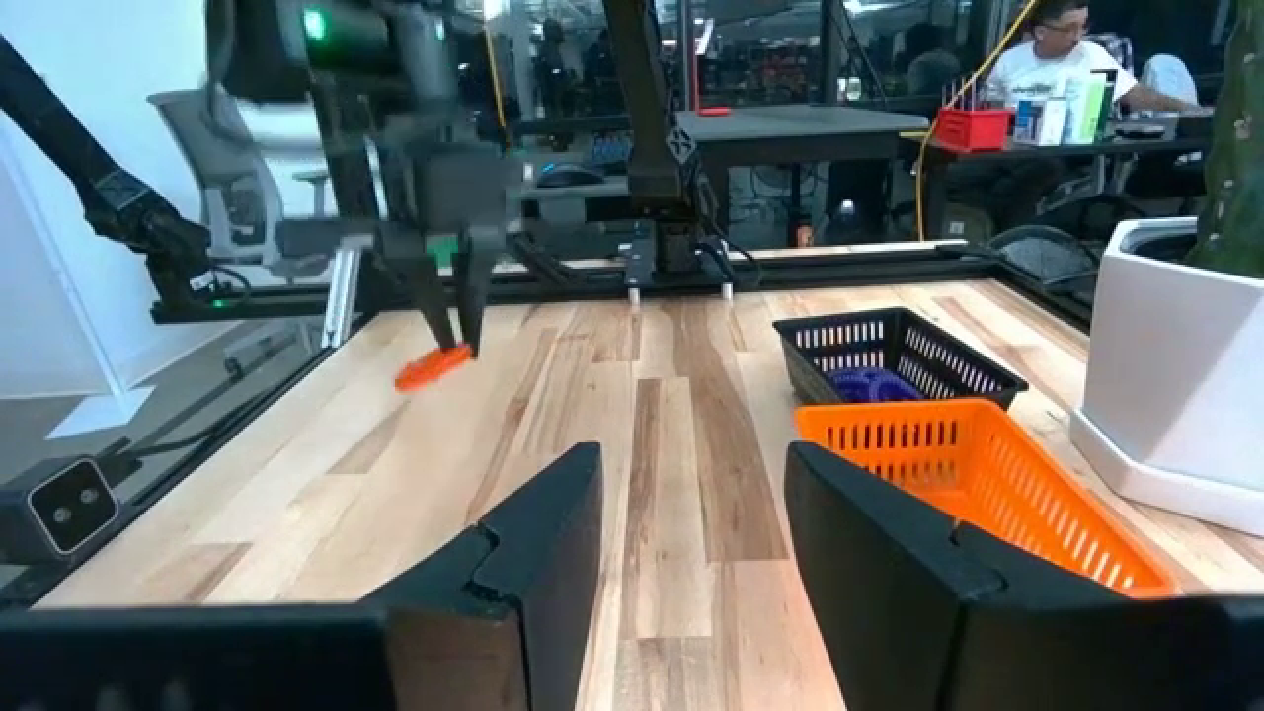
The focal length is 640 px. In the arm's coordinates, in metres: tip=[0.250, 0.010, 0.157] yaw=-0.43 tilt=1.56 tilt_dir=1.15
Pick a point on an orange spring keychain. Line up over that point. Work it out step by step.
Orange spring keychain: pixel (435, 370)
Where the gripper would land: below the picture
Error right in the picture ≈ -0.150 m
Error up in the picture ≈ 0.290 m
Picture right, in the arm's axes = (cos(yaw), sin(yaw)) = (cos(-0.43), sin(-0.43)) = (0.909, -0.417)
Picture up, in the arm's axes = (-sin(yaw), cos(yaw)) = (0.417, 0.909)
Move = error right · picture right + error up · picture up = -0.150 · (0.909, -0.417) + 0.290 · (0.417, 0.909) = (-0.015, 0.326) m
Target = tip + move = (0.250, 0.010) + (-0.015, 0.326) = (0.235, 0.336) m
Length of the move = √((-0.015)² + 0.326²) = 0.326 m
Lined up already (within 0.02 m)? 0.326 ≥ 0.02, so no
